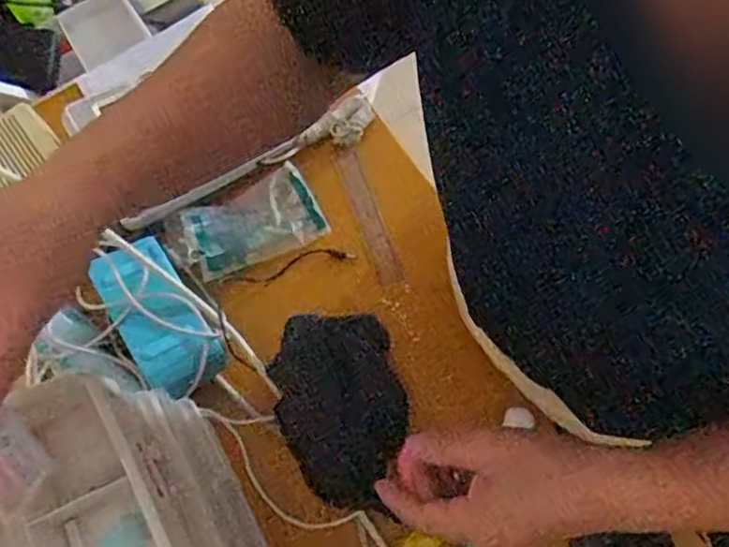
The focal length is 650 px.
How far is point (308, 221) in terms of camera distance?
0.652 m

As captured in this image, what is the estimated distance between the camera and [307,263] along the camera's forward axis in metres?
0.644

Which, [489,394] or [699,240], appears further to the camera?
[489,394]

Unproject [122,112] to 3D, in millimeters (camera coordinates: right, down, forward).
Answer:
(-131, -87, 350)

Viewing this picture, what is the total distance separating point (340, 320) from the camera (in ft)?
1.976

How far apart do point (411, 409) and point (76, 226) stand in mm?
366

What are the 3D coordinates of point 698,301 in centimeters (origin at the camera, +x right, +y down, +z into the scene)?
(21.3, 1.8, 41.3)

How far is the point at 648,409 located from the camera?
430mm

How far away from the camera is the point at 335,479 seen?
0.561 m

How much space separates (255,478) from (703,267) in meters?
0.397

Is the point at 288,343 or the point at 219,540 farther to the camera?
the point at 288,343

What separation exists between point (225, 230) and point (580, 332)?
13.74 inches

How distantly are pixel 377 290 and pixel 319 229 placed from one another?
8.7 cm

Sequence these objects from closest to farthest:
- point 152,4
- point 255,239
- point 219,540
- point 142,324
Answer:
point 219,540 < point 142,324 < point 255,239 < point 152,4

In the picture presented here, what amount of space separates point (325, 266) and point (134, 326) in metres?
0.188

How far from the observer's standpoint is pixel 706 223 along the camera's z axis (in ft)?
1.339

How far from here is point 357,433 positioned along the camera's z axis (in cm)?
58.0

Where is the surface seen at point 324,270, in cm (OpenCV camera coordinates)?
(-3.9, -0.3, 64.1)

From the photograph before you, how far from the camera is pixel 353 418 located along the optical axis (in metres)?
0.584

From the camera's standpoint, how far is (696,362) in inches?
16.11

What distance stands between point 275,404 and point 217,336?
3.05 inches

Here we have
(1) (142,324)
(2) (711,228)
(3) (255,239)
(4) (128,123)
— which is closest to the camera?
(4) (128,123)

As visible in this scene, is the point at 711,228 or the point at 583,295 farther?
the point at 583,295
